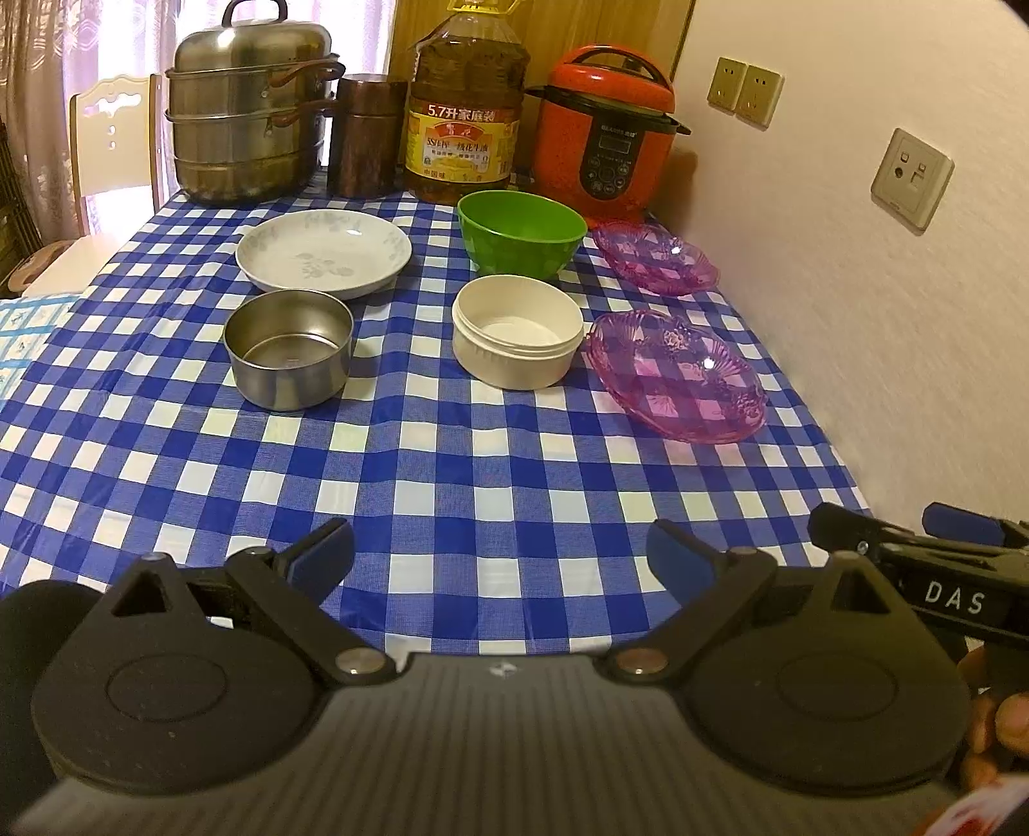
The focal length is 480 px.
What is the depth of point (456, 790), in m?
0.038
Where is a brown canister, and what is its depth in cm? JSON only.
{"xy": [370, 103], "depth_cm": 58.4}
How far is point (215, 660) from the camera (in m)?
0.052
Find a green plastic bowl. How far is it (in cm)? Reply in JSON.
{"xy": [501, 245], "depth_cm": 47.3}
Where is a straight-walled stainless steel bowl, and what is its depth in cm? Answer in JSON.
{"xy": [287, 341], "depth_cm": 41.0}
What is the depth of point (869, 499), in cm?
38.3
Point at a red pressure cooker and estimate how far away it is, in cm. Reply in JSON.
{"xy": [605, 134], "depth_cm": 57.9}
